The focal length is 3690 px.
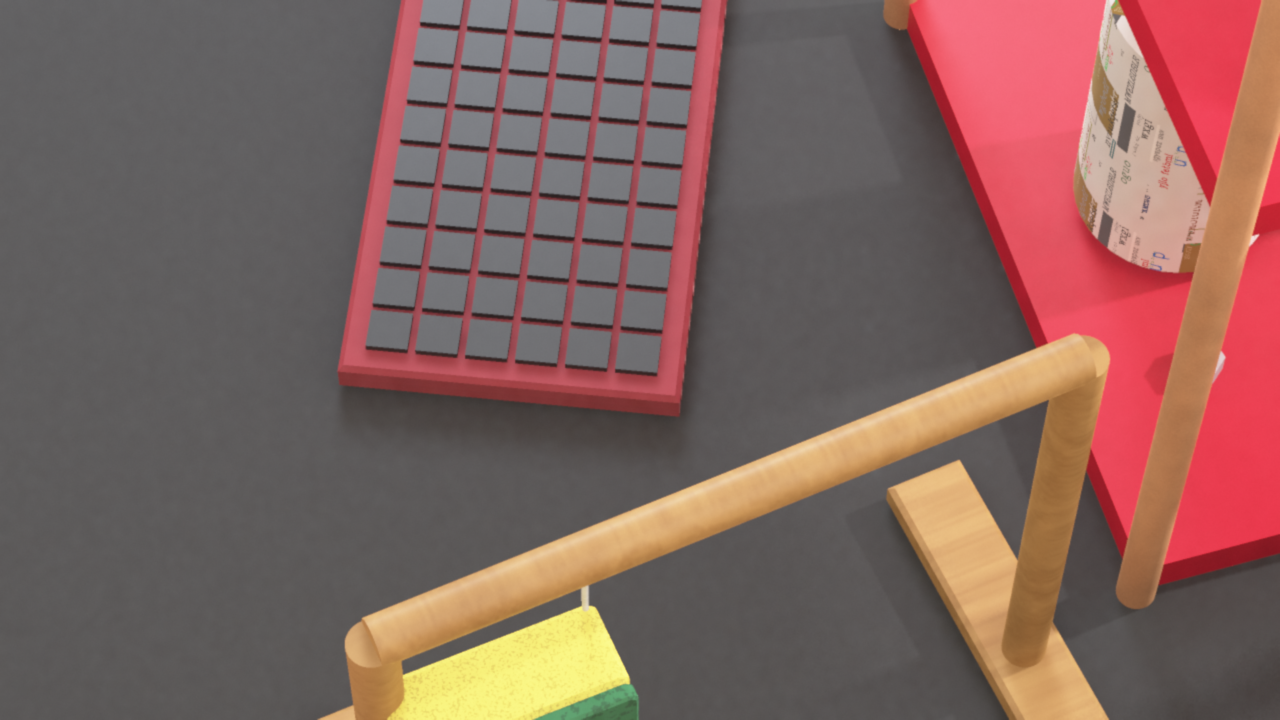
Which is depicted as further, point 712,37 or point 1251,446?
point 712,37

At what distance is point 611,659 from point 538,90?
0.371 m

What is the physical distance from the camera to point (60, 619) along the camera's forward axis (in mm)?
1355

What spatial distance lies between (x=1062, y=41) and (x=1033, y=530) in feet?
0.951

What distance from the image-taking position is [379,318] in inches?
55.23

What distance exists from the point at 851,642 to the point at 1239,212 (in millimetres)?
286

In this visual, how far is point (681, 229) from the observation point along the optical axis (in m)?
1.428

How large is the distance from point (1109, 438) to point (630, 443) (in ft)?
0.589

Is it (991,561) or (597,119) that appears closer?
(991,561)

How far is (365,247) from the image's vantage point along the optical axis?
1.423 metres

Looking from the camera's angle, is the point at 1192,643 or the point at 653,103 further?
the point at 653,103

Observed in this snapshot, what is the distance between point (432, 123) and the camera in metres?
1.449

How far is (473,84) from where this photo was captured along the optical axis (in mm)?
1459

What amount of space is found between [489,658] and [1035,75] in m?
0.429

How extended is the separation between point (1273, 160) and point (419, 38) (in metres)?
0.430

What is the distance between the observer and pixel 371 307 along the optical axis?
4.622 feet

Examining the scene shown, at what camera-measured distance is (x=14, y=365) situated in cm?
141.1

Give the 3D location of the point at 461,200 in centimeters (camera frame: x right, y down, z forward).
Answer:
(-6.9, -6.2, 143.0)

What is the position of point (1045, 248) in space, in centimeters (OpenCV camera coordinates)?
(15.6, -4.3, 142.1)

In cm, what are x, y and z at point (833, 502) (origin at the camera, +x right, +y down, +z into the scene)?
(7.2, 5.3, 138.2)

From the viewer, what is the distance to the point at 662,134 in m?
1.447
